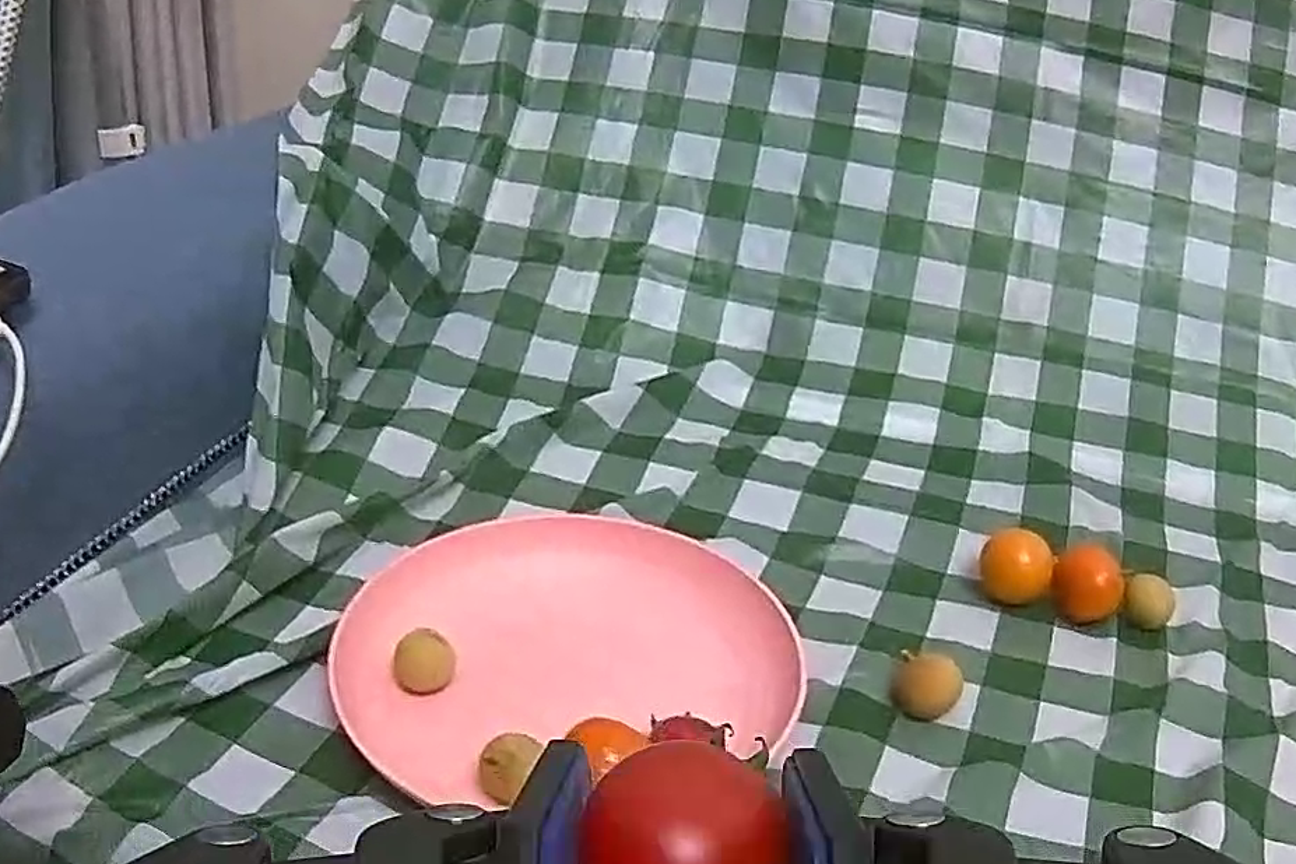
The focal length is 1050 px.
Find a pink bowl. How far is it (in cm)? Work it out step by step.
Location: (571, 621)
Endpoints: (329, 689), (786, 612)
Apparent size = sqrt((786 - 329)**2 + (689 - 612)**2) = 463 px
Physical size ~ 19.7 cm
Depth = focal length * physical size / apparent size = 1050 * 19.7 / 463 = 44.7 cm
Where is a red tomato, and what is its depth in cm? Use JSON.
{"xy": [687, 842], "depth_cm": 12.0}
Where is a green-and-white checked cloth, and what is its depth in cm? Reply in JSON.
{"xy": [826, 185], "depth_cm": 69.2}
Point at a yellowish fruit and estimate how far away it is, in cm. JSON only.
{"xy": [927, 684], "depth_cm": 43.4}
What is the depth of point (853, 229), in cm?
69.0
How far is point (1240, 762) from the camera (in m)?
0.407
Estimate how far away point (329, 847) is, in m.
0.355
